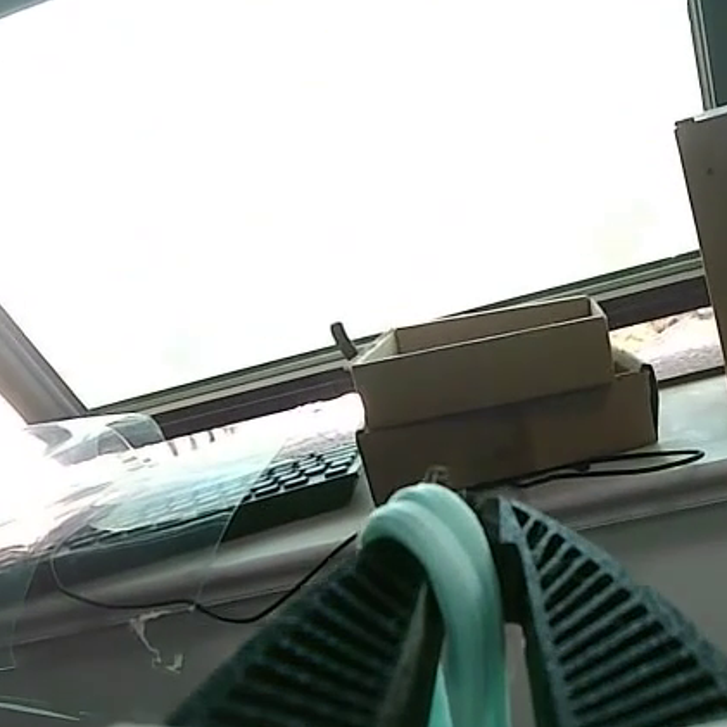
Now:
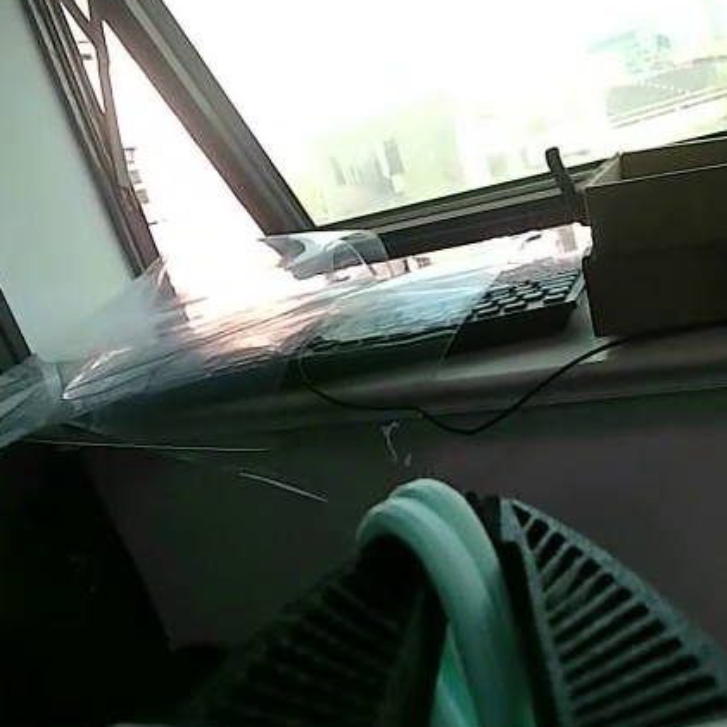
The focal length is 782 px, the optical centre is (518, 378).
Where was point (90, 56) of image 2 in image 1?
out of view
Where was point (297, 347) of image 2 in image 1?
[50, 547]
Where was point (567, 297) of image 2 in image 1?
[349, 469]
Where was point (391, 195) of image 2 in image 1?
[171, 375]
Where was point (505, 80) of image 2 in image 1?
[287, 261]
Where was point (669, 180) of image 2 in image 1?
[434, 353]
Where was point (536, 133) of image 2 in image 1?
[322, 310]
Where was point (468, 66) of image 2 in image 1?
[250, 249]
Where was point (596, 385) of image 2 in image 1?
hidden
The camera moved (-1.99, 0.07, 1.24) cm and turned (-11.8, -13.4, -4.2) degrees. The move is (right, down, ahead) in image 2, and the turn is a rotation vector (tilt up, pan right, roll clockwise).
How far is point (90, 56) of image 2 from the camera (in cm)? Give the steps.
In image 1: out of view, so can't triangulate
Depth by eye ≈ 78.6 cm
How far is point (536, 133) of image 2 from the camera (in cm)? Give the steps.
In image 1: (322, 310)
Lens distortion: small
Without the rotation = (322, 310) rotated by (11.8, 13.4, 4.2) degrees = (517, 139)
Parallax in x = 517 - 536 = -19 px
Pixels from centre = 517 - 518 = -1 px
Depth = (focal length * move right - pixels from centre * move ahead) / parallax = (782 * (-1.99) - (-1) * 1.24) / (-19) = (-1556.18 - (-1.24)) / (-19) = -1554.94 / (-19) = 81.8 cm
